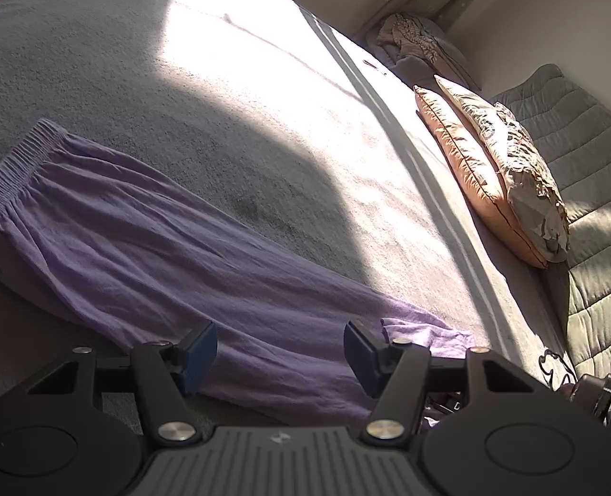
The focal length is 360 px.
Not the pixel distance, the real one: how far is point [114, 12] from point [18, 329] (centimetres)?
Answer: 46.4 cm
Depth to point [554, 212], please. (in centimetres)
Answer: 77.8 cm
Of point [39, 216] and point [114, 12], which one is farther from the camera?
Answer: point [114, 12]
